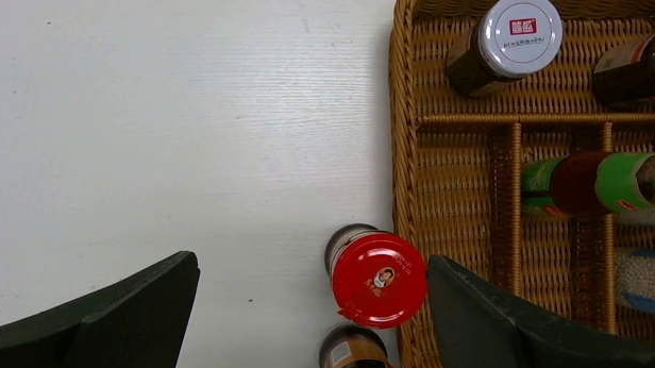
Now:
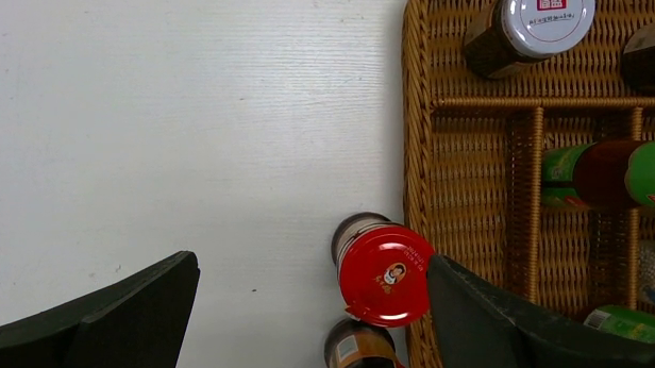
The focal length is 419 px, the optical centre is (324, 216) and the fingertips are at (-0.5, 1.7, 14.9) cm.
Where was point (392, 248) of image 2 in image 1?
[382, 254]
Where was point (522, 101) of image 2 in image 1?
[501, 117]
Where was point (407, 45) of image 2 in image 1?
[393, 66]
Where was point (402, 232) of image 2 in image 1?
[391, 238]
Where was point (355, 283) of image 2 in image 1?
[347, 287]
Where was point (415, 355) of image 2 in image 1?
[406, 360]
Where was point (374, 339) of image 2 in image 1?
[367, 345]
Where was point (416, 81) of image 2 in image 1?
[402, 99]
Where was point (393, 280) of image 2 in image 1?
[383, 283]
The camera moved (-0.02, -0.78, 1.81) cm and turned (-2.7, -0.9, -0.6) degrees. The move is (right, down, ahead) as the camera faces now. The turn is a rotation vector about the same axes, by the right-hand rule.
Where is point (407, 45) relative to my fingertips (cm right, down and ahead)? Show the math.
Same point in image 1: (393, 66)
Lens distortion: small
Corrected for the turn = (393, 66) rotated by (2.7, 0.9, 0.6) degrees = (403, 44)
Parallax in x = 403 - 407 = -4 px, too small to triangulate
Estimated depth ≈ 33.5 cm
Right of the camera = (x - centre x) * depth / focal length = (407 - 324) * 33.5 / 419 = 6.6 cm
Down from the camera = (y - centre y) * depth / focal length = (45 - 216) * 33.5 / 419 = -13.7 cm
Offset = (right, down, depth) - fingertips = (6.6, -13.7, 33.5) - (-0.5, 1.7, 14.9) = (7.1, -15.4, 18.6) cm
Would the fingertips close on that exact spot? no
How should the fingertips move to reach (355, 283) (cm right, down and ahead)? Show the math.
Same point in image 1: (347, 287)
Lens distortion: small
Corrected for the turn = (347, 287) rotated by (2.7, 0.9, 0.6) degrees = (353, 267)
Parallax in y = 267 - 283 = -16 px
Pixels from centre = 267 - 216 = 51 px
Depth = (focal length * move down - pixels from centre * move ahead) / parallax = (419 * (-0.78) - 51 * 1.81) / (-16) = (-326.82 - 92.31) / (-16) = -419.13 / (-16) = 26.2 cm
Right of the camera = (x - centre x) * depth / focal length = (355 - 324) * 26.2 / 419 = 1.9 cm
Down from the camera = (y - centre y) * depth / focal length = (283 - 216) * 26.2 / 419 = 4.2 cm
Offset = (right, down, depth) - fingertips = (1.9, 4.2, 26.2) - (-0.5, 1.7, 14.9) = (2.4, 2.5, 11.3) cm
Would the fingertips close on that exact spot? no
